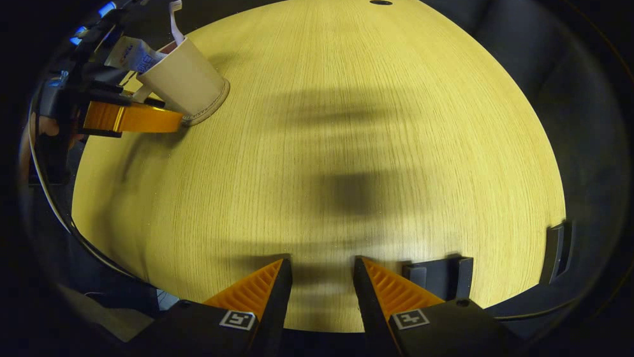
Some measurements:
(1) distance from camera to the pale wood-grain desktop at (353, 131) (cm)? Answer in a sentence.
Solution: The image puts the pale wood-grain desktop at (353, 131) at a depth of 18.1 cm.
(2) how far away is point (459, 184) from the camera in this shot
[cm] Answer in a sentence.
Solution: From the look of it, point (459, 184) is 14.6 cm from the camera.
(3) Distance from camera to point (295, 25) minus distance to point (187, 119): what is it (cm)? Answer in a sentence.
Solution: How much farther point (295, 25) is than point (187, 119) from the camera: 5.5 cm.
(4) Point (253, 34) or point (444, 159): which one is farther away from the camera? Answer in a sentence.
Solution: When point (253, 34) and point (444, 159) are compared by camera distance, the farther is point (253, 34).
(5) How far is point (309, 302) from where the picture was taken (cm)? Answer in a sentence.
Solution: From the lens, point (309, 302) is about 14.0 cm away.
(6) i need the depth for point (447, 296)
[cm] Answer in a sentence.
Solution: The z-distance from the camera to point (447, 296) is 10.7 cm.
